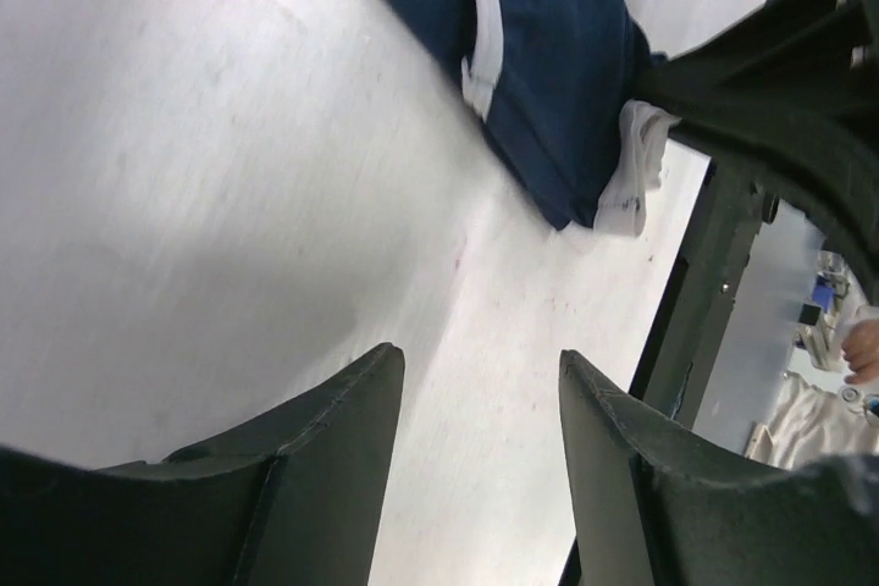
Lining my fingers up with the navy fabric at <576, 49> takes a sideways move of 0.032 metres right.
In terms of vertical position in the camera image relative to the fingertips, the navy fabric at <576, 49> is further up.
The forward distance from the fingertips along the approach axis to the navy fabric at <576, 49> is 0.104 metres.
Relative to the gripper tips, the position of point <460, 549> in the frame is lower.
